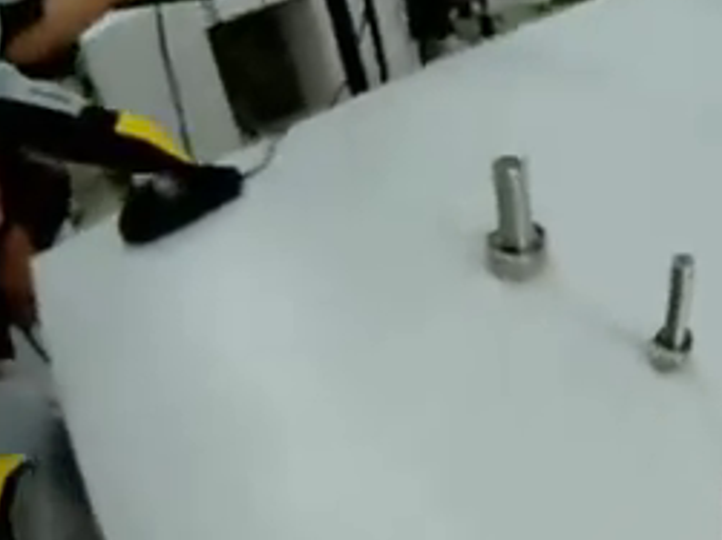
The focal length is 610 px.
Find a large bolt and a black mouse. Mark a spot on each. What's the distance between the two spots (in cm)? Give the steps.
Large bolt: pixel (516, 242), depth ~ 32.6 cm
Black mouse: pixel (165, 202), depth ~ 47.4 cm
Difference across the image ~ 24.2 cm
Depth difference = 47.4 - 32.6 = 14.8 cm
Distance = sqrt(difference across the image**2 + depth difference**2) = sqrt(24.2**2 + 14.8**2) = 28.4 cm
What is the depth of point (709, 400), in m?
0.231
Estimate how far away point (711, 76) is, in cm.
50.7
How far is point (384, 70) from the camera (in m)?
2.073
